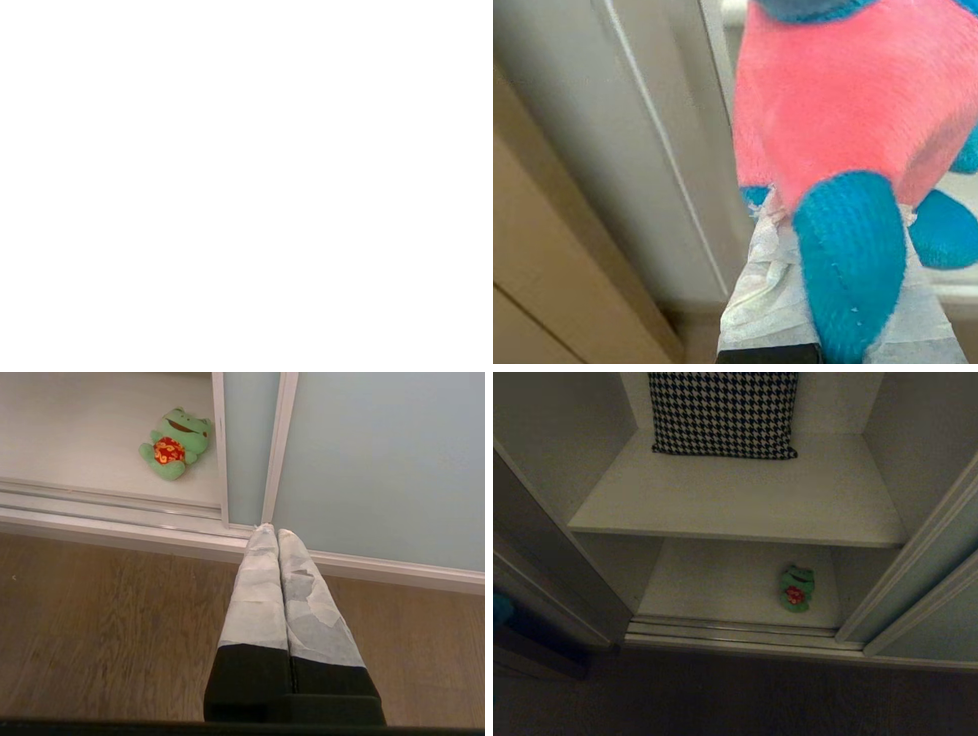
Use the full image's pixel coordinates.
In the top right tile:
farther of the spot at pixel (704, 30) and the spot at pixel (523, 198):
spot at pixel (704, 30)
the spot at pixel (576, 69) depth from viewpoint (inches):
19
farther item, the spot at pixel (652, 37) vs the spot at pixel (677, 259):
spot at pixel (677, 259)
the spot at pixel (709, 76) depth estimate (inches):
23
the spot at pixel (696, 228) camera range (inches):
26
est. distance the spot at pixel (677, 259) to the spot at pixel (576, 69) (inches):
14
